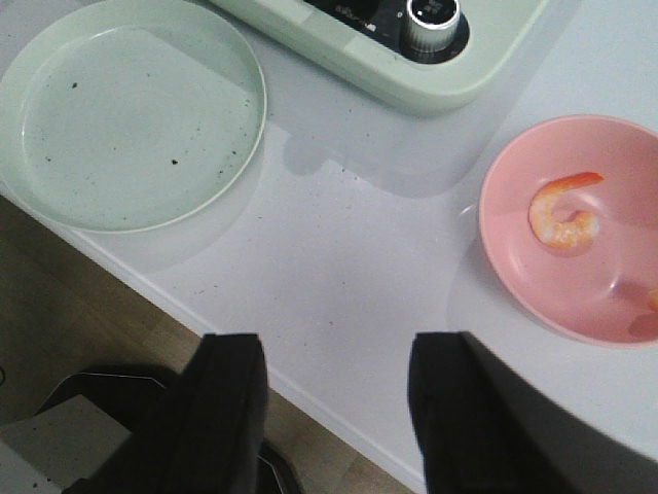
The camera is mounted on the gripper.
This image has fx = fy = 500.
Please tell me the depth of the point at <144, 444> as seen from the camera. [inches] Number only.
3.1
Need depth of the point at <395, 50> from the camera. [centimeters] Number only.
31.2
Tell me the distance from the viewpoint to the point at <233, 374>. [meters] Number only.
0.095
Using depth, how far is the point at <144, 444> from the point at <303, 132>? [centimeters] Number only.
30.4
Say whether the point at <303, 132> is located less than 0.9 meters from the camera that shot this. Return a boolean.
true
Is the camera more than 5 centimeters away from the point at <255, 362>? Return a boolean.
true
